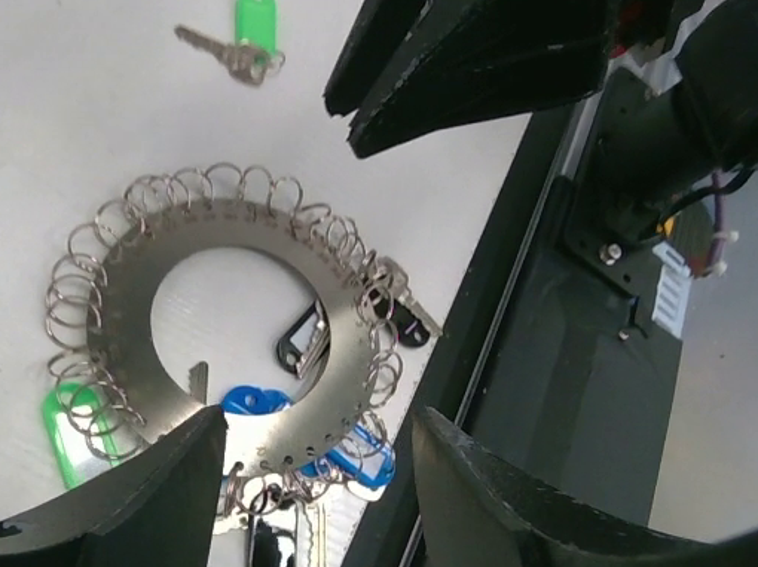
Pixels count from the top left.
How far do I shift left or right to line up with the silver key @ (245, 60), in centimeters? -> Looks like 4.2 centimeters left.
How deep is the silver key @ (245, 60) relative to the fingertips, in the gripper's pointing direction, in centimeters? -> Roughly 24.8 centimeters ahead of the tips.
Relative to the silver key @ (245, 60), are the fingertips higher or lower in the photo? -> In the photo, the fingertips appear lower than the silver key @ (245, 60).
